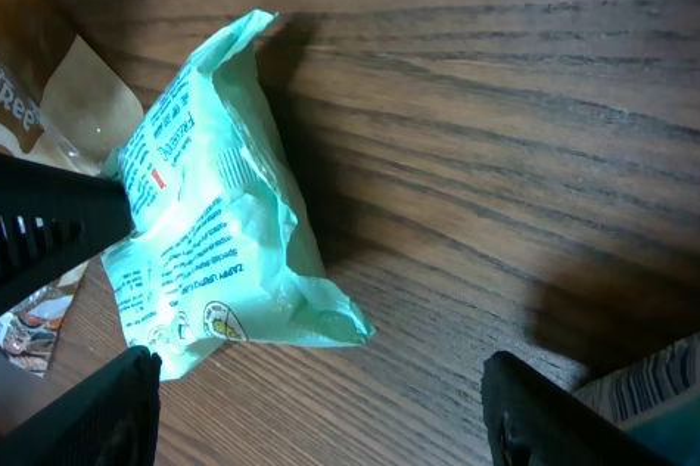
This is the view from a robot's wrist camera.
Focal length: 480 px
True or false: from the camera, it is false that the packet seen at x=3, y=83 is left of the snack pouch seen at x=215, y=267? false
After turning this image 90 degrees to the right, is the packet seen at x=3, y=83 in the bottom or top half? top
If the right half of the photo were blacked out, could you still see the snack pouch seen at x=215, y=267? yes
